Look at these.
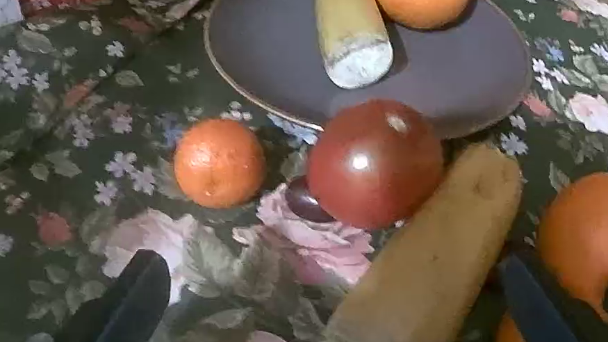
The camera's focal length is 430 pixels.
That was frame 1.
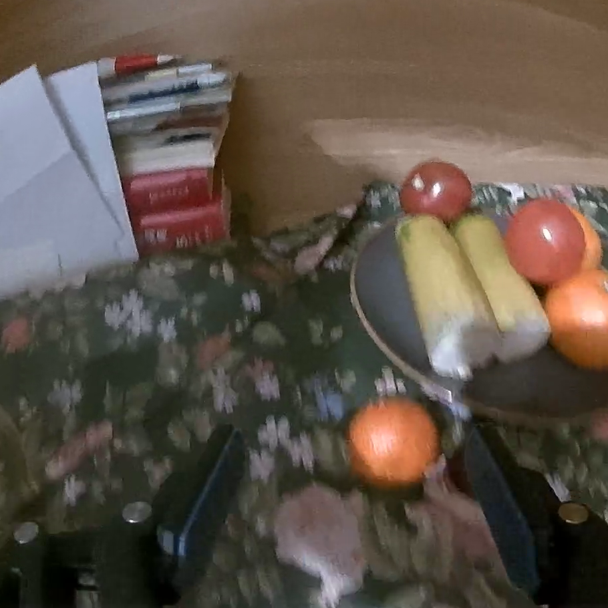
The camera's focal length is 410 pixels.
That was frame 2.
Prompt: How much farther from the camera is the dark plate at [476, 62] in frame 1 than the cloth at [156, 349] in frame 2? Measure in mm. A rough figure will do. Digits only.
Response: 45

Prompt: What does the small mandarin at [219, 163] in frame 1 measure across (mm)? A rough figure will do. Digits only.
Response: 37

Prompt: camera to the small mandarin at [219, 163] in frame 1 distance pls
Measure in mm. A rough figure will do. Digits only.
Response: 158

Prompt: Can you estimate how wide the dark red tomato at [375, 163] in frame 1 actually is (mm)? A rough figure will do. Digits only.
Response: 49

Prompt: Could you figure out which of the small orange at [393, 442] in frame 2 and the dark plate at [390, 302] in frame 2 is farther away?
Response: dark plate

